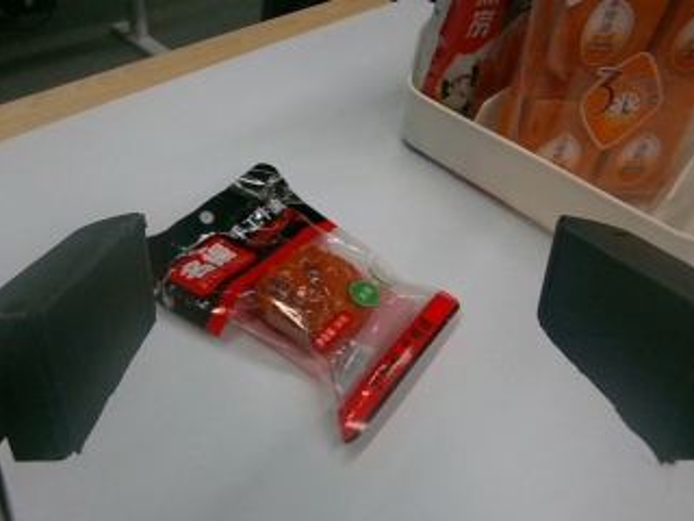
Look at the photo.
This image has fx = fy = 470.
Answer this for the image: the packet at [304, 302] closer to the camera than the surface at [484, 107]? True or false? True.
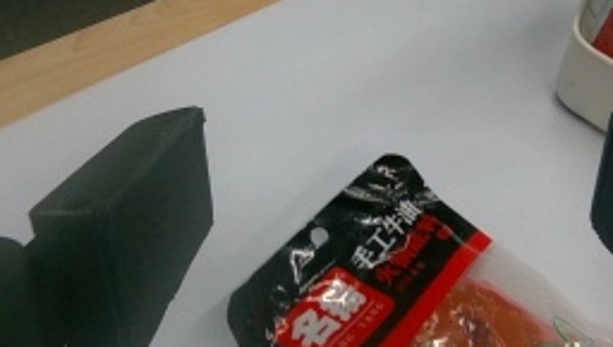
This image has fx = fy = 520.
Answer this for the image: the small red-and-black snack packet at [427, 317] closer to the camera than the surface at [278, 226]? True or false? True.
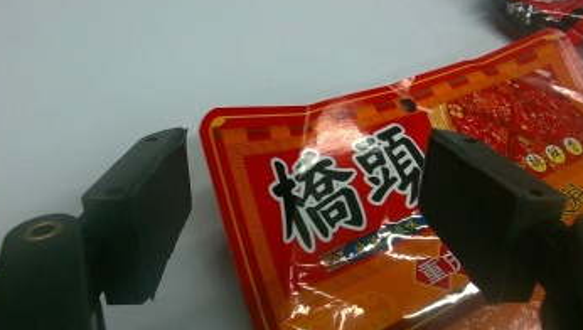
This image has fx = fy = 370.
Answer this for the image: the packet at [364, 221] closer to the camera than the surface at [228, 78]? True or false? True.
